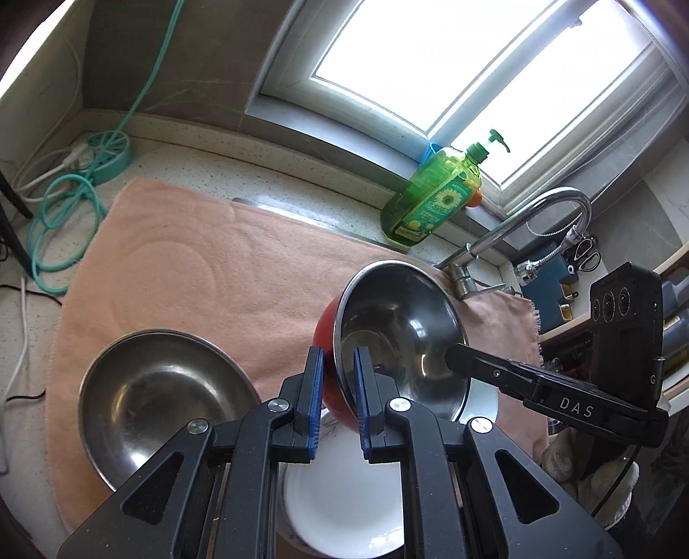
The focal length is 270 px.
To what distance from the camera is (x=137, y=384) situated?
5.78 inches

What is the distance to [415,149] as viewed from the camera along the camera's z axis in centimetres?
52.5

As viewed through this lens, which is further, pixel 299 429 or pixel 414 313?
pixel 414 313

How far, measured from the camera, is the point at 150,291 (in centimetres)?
21.6

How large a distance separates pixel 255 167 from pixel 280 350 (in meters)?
0.326

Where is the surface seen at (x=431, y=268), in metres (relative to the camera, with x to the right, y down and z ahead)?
(0.166, -0.030, 0.457)

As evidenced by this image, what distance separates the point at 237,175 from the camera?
38.6cm

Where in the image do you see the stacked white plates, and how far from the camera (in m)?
[344, 511], 0.191 m

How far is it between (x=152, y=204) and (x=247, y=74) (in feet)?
0.760

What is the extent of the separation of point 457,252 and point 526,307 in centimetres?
32.6

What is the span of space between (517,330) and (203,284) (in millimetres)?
654

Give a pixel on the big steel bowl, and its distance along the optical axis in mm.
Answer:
(159, 395), 157 mm

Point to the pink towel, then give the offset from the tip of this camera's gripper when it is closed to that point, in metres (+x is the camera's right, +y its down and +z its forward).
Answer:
[241,275], offset (-0.108, -0.046, 0.147)

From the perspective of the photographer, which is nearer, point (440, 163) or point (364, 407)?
point (364, 407)

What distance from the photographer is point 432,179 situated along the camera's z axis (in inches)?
15.21

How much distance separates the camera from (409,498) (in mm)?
46

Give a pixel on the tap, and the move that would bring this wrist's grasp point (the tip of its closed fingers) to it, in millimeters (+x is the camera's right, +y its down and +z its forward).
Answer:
(504,226), offset (274, -132, 239)

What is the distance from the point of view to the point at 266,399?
232 mm

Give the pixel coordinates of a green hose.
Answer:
(60, 224)

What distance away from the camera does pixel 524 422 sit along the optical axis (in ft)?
1.366

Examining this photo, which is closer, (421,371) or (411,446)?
(411,446)

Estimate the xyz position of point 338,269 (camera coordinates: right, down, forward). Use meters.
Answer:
(-0.001, -0.021, 0.351)
